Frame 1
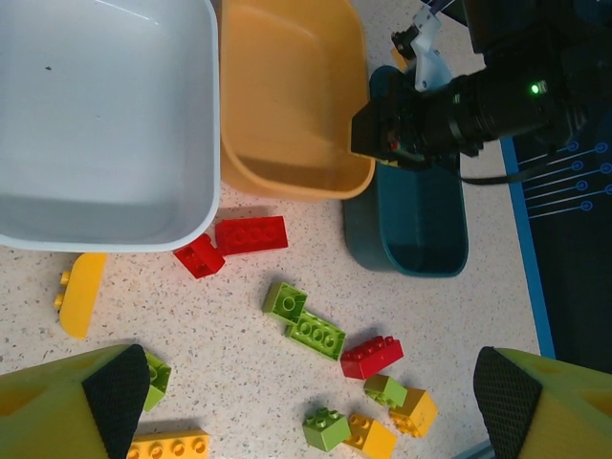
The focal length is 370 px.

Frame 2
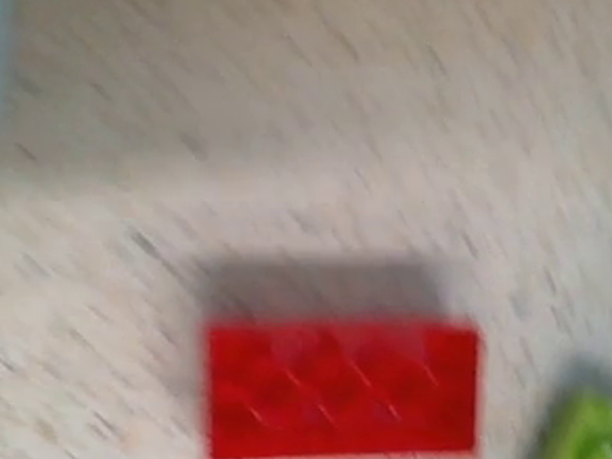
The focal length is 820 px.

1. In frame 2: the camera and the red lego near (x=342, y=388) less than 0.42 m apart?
yes
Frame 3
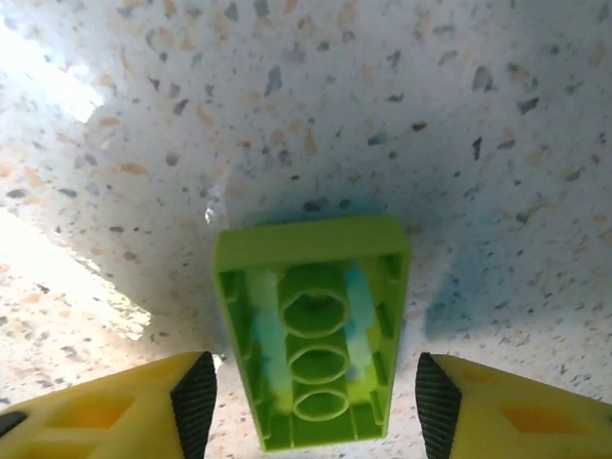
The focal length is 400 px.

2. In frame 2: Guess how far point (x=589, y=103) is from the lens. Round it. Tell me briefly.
About 0.22 m.
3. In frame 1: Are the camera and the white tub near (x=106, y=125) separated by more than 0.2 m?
yes
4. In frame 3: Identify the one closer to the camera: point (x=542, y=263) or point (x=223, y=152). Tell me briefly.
Point (x=223, y=152) is in front.
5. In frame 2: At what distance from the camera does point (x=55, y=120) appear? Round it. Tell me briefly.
Its depth is about 0.19 m.
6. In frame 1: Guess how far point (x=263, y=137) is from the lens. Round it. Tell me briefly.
Point (x=263, y=137) sits about 0.40 m away.
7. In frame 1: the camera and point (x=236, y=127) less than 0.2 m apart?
no
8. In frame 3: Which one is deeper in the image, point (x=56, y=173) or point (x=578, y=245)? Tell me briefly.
Point (x=578, y=245).
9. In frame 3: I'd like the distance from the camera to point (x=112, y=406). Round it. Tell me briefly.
The camera is 0.07 m from point (x=112, y=406).
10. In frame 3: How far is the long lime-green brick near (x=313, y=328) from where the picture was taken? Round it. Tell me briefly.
Maybe 0.08 m.
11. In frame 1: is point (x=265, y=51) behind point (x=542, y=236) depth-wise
no
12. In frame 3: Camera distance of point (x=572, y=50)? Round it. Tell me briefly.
The camera is 0.06 m from point (x=572, y=50).
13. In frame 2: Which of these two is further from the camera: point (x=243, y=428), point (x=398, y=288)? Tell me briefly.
It's point (x=398, y=288).
